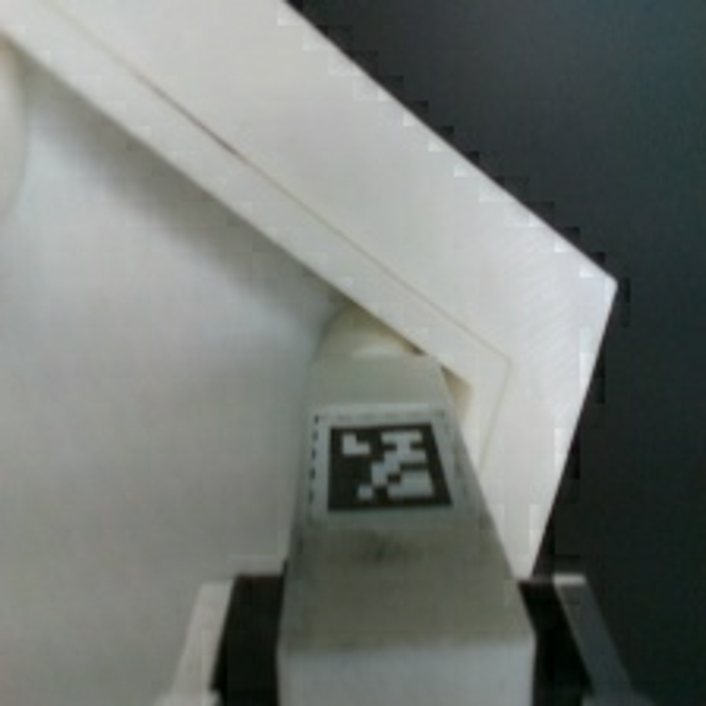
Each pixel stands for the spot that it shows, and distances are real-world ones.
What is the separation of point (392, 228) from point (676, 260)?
0.319 feet

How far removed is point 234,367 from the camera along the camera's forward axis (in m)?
0.14

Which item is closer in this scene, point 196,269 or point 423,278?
point 423,278

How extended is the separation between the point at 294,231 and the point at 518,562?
75mm

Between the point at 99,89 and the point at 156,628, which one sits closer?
the point at 99,89

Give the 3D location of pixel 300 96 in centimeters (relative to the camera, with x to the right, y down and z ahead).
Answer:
(-1.2, -3.0, 10.7)

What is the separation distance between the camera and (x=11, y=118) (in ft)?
0.40

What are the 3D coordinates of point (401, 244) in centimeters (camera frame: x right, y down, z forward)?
(1.0, -1.3, 11.5)

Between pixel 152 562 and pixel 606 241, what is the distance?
0.480 ft

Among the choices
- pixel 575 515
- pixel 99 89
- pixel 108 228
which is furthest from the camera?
pixel 575 515

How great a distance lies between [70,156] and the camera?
13.1cm

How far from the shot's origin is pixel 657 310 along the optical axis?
6.08 inches

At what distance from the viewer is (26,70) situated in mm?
127

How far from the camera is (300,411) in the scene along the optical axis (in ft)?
0.48

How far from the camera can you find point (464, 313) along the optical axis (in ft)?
0.39

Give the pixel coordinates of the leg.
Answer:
(386, 505)

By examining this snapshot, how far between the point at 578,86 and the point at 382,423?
9.2cm

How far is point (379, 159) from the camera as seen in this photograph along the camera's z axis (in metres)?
0.11
